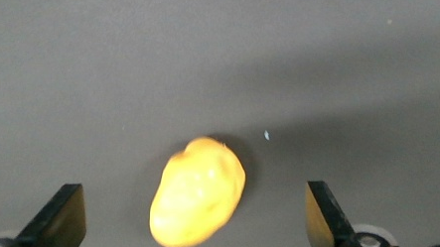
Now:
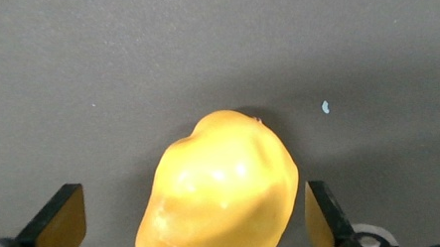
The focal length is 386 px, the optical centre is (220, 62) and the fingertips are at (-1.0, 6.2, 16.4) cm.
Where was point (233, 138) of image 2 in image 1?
[208, 156]
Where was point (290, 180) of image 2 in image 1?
[239, 182]
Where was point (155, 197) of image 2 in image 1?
[161, 191]
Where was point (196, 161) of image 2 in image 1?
[186, 170]
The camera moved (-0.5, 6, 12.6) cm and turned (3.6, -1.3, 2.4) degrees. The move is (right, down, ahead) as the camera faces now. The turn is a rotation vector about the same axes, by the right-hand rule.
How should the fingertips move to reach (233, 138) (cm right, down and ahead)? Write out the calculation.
Same point in image 1: (208, 156)
Lens distortion: small
Without the rotation = (208, 156) rotated by (-3.6, 1.3, -2.4) degrees = (221, 182)
Shift in y = 182 − 138 = 44 px
Pixels from centre = 182 − 62 = 120 px
Depth = (focal length × move down − pixels from centre × move ahead) / shift = (386 × 6 − 120 × 12.6) / 44 = (2316 − 1512) / 44 = 804 / 44 = 18.3 cm
Right of the camera = (x − centre x) × depth / focal length = (233 − 220) × 18.3 / 386 = 0.6 cm
Down from the camera = (y − centre y) × depth / focal length = (138 − 62) × 18.3 / 386 = 3.6 cm
Offset = (right, down, depth) − fingertips = (0.6, 3.6, 18.3) − (-1.0, 6.2, 16.4) = (1.6, -2.6, 1.9) cm
Would closing now pinch that exact spot? no
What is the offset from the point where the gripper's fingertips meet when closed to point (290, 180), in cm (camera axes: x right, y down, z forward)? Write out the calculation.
Same point in image 1: (239, 182)
Lens distortion: small
Without the rotation = (239, 182) rotated by (-3.6, 1.3, -2.4) degrees = (254, 208)
Shift in x = 254 − 290 = -36 px
Pixels from centre = 254 − 220 = 34 px
Depth = (focal length × move right − pixels from centre × move ahead) / shift = (386 × (-0.5) − 34 × 12.6) / (-36) = (-193 − 428.4) / (-36) = -621.4 / (-36) = 17.3 cm
Right of the camera = (x − centre x) × depth / focal length = (290 − 220) × 17.3 / 386 = 3.1 cm
Down from the camera = (y − centre y) × depth / focal length = (180 − 62) × 17.3 / 386 = 5.3 cm
Offset = (right, down, depth) − fingertips = (3.1, 5.3, 17.3) − (-1.0, 6.2, 16.4) = (4.1, -0.9, 0.9) cm
Would closing now pinch that exact spot? maybe
